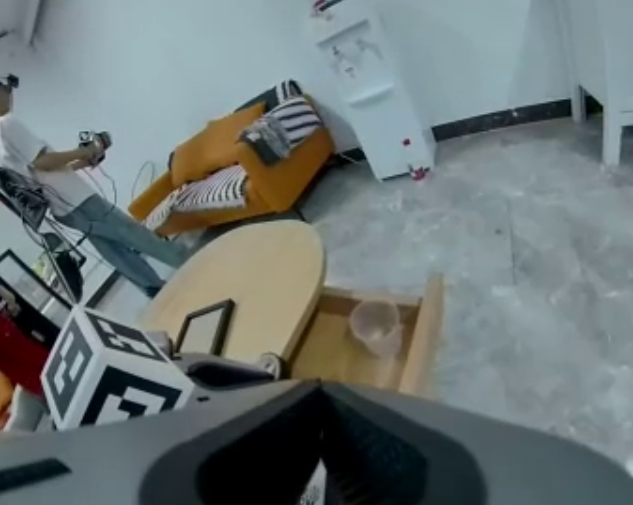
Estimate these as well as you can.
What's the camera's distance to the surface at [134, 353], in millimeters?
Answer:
154 millimeters
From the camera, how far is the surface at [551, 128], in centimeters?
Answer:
102.0 centimeters
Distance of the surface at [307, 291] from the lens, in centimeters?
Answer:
40.1 centimeters
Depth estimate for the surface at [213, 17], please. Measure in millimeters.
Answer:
1319 millimeters
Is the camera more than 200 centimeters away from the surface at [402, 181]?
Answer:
No
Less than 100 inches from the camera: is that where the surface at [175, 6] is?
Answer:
Yes
